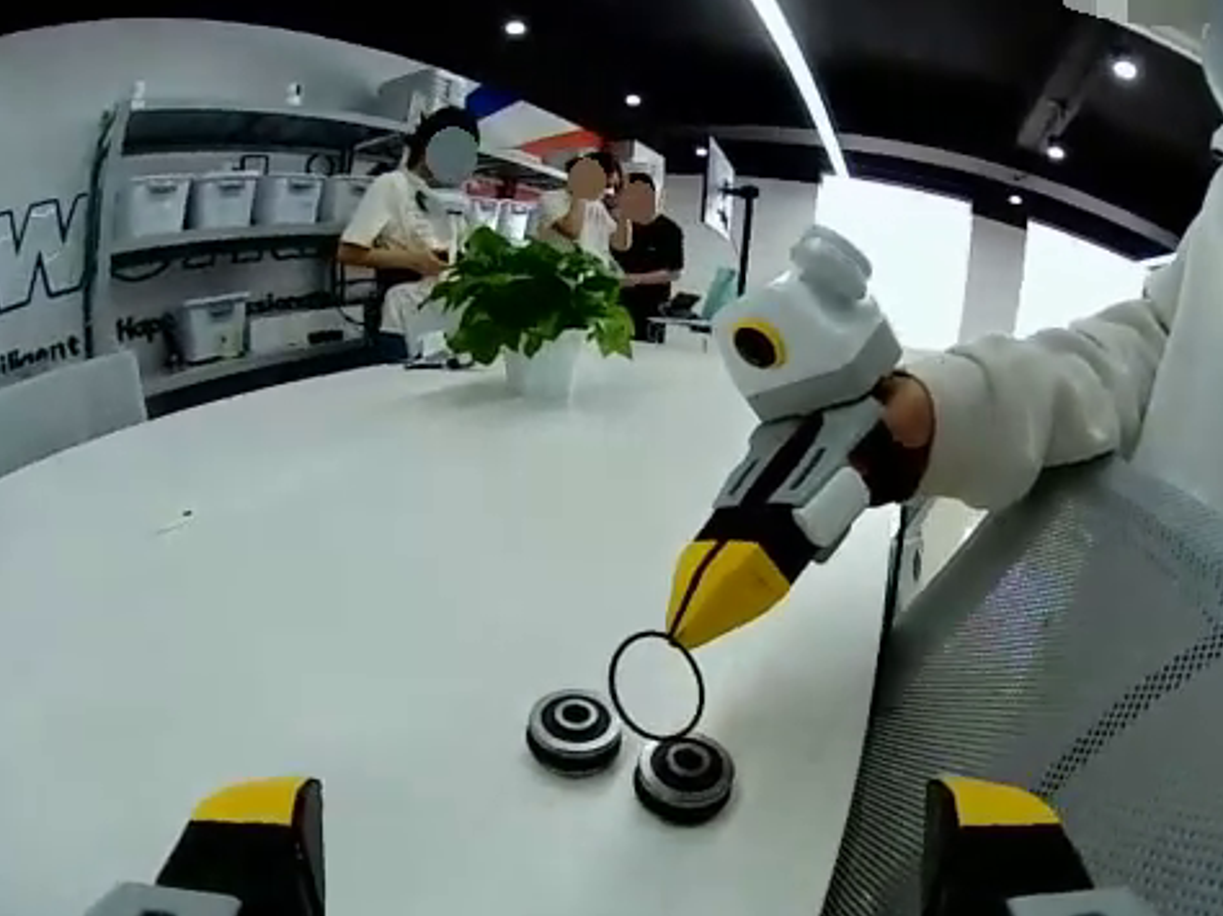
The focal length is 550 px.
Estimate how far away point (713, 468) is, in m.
0.65
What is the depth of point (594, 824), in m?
0.21
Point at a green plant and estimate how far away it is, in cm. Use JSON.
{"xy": [519, 295], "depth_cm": 81.2}
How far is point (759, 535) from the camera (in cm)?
21.3
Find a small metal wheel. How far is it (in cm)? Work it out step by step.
Pixel: (571, 734)
Opposite edges: (527, 732), (620, 732)
Apparent span = 620 - 527 = 93 px
Actual span ≈ 4.2 cm
Depth = focal length · actual span / apparent span = 550 · 4.2 / 93 = 24.8 cm
